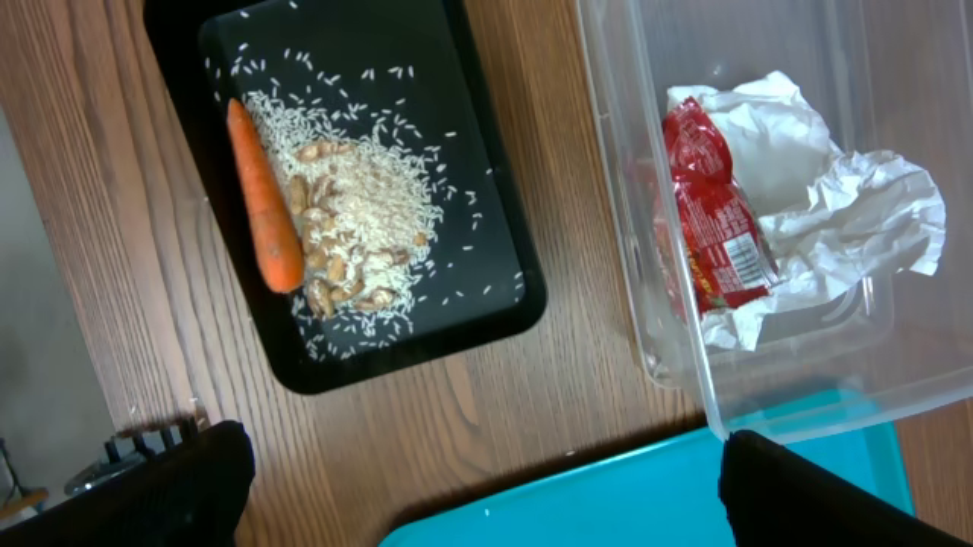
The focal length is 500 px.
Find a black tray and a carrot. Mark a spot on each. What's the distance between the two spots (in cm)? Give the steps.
Black tray: pixel (487, 152), depth ≈ 34.5 cm
Carrot: pixel (262, 198), depth ≈ 32.3 cm
Difference in the image plane ≈ 15.2 cm
Depth difference = 34.5 − 32.3 = 2.2 cm
Total distance = √(difference in the image plane² + depth difference²) = √(15.2² + 2.2²) = 15.4 cm
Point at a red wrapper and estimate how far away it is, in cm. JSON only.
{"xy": [715, 228], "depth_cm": 31.5}
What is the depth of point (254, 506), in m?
0.37
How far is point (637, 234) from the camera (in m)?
0.35
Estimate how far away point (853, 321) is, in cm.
36.5
